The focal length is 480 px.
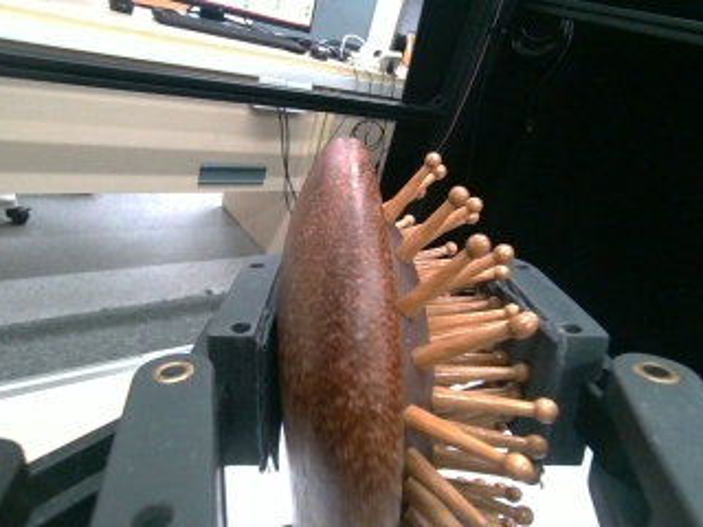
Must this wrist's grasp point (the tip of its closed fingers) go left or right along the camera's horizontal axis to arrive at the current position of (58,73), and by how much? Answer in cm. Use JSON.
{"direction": "left", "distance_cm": 48.6}

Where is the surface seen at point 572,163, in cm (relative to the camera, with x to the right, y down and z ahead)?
(58.5, -26.5, 128.0)

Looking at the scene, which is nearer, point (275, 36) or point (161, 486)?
point (161, 486)

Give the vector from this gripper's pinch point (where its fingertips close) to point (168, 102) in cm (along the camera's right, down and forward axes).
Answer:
(-47.0, -41.5, 107.2)

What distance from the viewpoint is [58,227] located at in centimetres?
158.1

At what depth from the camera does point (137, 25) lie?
107.7 cm

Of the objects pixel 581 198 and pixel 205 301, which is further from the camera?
pixel 205 301

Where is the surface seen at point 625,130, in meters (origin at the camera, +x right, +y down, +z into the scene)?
(0.654, -0.318, 1.155)

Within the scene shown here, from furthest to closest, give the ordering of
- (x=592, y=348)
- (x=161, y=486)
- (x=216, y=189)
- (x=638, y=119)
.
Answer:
(x=216, y=189) → (x=638, y=119) → (x=592, y=348) → (x=161, y=486)

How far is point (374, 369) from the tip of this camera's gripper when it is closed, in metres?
0.048

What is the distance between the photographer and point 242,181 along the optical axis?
144.6 cm

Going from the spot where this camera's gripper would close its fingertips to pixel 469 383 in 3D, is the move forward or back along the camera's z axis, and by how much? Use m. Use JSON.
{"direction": "back", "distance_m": 0.025}

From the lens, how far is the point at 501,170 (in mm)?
1451

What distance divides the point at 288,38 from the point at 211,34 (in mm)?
305

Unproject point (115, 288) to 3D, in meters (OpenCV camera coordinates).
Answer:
(-0.700, 0.075, 1.387)

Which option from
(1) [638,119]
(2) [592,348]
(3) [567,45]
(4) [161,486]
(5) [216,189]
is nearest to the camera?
(4) [161,486]

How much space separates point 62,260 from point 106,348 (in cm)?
43.2

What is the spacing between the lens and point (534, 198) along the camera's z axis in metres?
1.379

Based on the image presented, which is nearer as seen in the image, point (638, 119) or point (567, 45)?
point (638, 119)

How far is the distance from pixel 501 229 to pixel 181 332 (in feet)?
3.244

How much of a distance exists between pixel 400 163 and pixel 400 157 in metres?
0.019

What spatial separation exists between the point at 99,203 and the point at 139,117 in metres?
0.766

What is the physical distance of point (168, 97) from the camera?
118.2 cm

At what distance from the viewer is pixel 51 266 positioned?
4.566 feet

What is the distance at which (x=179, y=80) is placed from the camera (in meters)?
0.870

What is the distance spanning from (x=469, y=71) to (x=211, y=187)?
0.787 m

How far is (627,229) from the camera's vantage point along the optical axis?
1191mm
